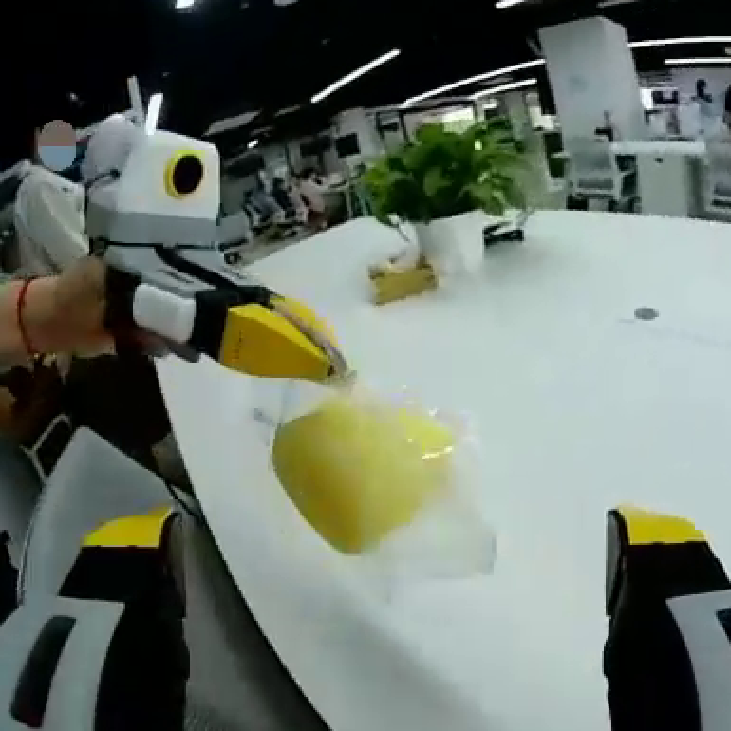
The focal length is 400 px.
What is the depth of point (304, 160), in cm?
510.7
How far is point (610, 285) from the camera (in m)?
0.614
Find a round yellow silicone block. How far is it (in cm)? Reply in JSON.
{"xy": [359, 466], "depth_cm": 16.5}
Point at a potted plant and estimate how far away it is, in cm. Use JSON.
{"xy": [449, 177], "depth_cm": 72.6}
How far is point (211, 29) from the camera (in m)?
2.649
